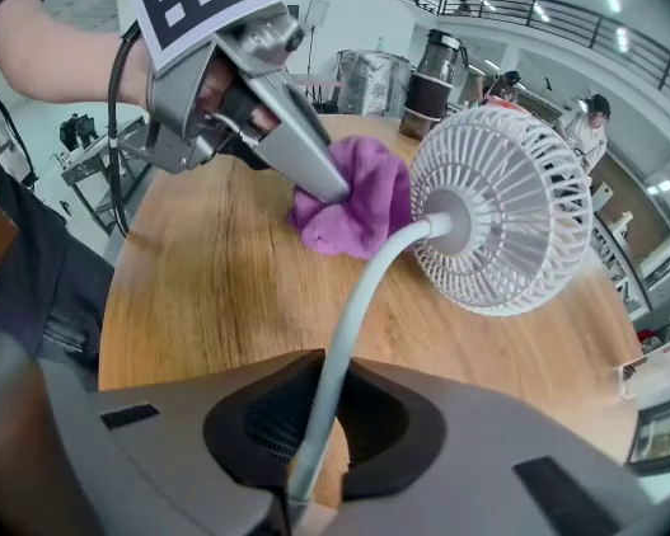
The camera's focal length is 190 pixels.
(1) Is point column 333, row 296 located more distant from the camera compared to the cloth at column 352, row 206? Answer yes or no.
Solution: Yes.
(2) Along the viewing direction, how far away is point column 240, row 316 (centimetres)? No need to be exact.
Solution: 14 cm.
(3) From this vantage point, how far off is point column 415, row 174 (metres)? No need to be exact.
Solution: 0.13 m.
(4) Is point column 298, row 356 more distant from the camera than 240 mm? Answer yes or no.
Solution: No.
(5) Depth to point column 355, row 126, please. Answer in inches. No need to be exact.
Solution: 15 in.
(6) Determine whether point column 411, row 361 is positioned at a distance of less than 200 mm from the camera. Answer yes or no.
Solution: Yes.
